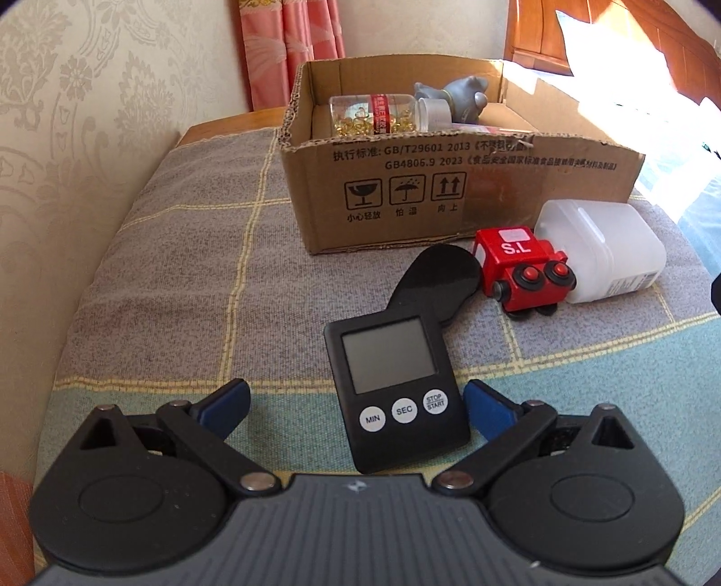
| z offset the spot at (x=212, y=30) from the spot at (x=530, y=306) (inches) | 10.6 |
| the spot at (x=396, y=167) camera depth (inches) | 6.5 |
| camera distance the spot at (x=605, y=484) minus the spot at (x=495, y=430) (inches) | -2.4 |
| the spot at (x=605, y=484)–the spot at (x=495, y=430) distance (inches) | 2.4 |
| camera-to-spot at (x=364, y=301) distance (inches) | 7.4 |
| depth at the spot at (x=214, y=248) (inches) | 8.6 |
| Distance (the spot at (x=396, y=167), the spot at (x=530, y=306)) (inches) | 4.1 |
